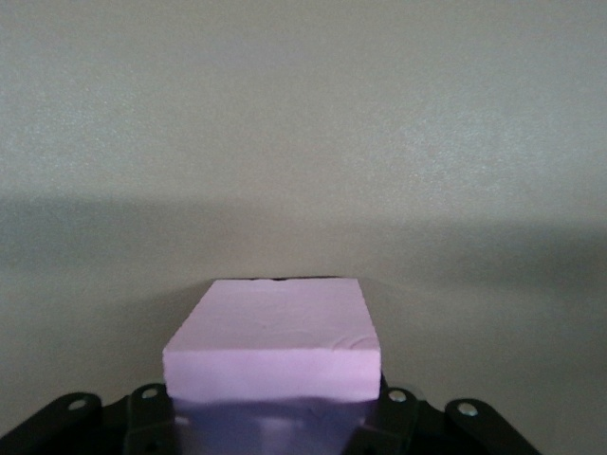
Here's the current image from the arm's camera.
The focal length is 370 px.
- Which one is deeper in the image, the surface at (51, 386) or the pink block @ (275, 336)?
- The surface at (51, 386).
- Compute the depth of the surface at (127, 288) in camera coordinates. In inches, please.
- 6.3 inches.
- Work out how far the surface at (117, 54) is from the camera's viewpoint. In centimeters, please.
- 15.0 centimeters.
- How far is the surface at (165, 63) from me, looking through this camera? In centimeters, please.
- 15.2 centimeters.
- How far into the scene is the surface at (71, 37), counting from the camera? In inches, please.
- 5.8 inches.
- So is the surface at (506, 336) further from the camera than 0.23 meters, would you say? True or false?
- False.
